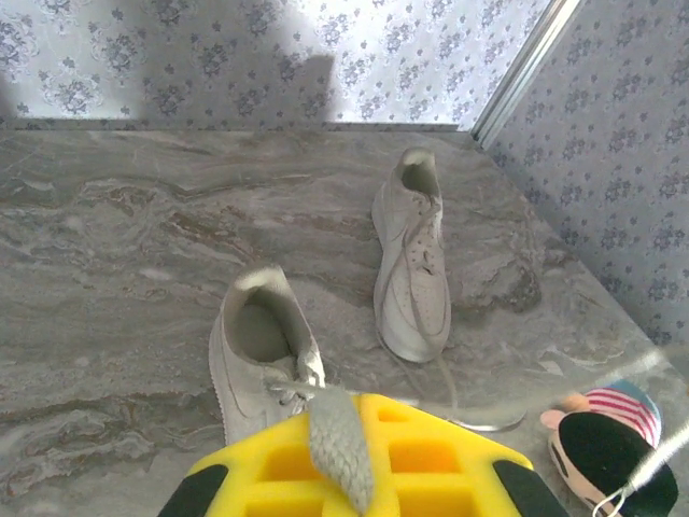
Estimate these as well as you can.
Should someone who says the plush toy at [606, 430] appears right of the gripper in the wrist camera view be corrected? Answer: no
Which appears later when sweeping across the photo from right to left, the shoe at [412, 291] or the plush toy at [606, 430]? Answer: the shoe
Which way should the gripper move sideways to back away from the shoe at [412, 291], left or right, from the camera's view? Answer: left
